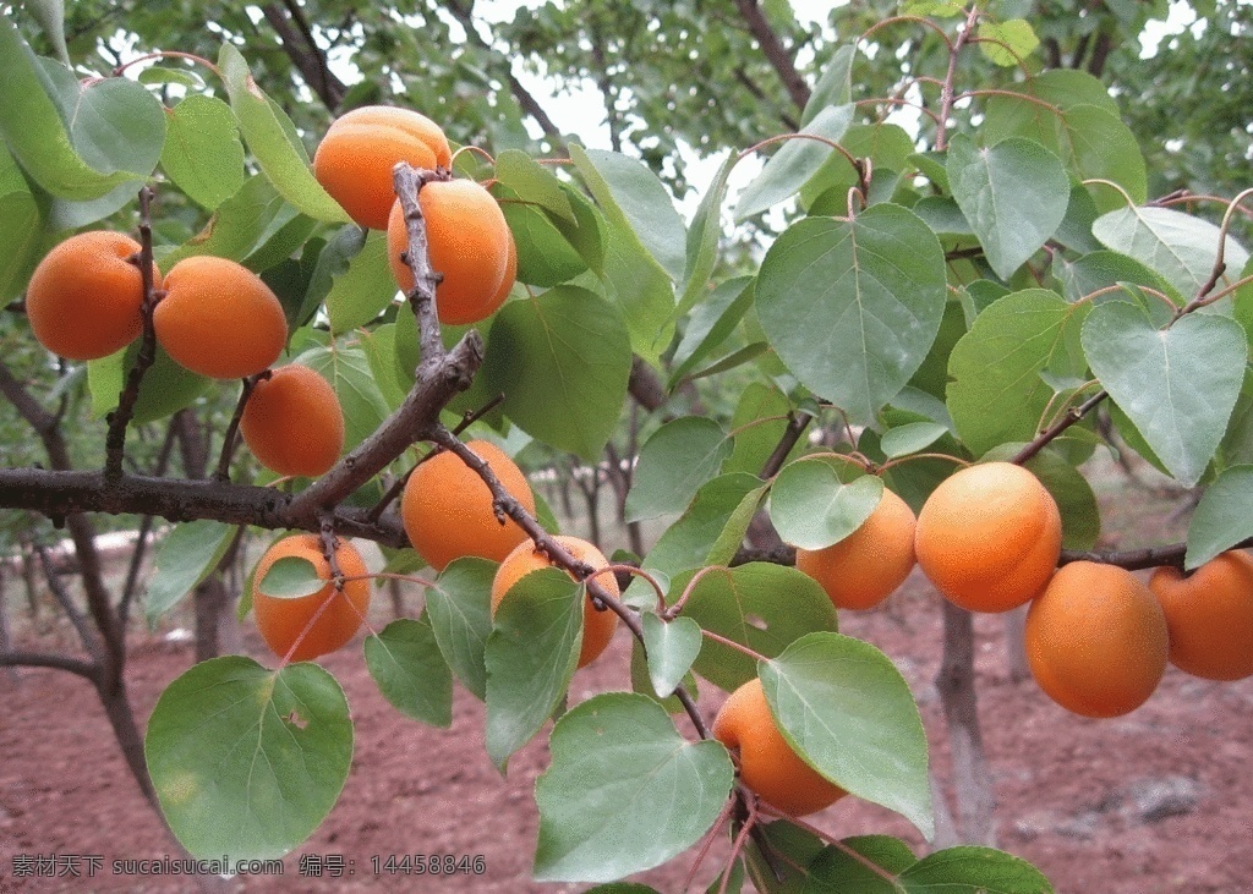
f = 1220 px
Operator: The cluster of apricots at pixel (192, 335) to the green leaf at pixel (854, 305), how far?
Robot: about 21.3 cm
Operator: How long is the thin twig at pixel (145, 345), as best you can tell?
Robot: about 9.2 cm
Operator: From end to end, how long is the cluster of apricots at pixel (192, 335)?
Robot: about 10.8 cm
Operator: How far does the camera sit from the cluster of apricots at pixel (192, 335)?
Robot: about 38.2 cm
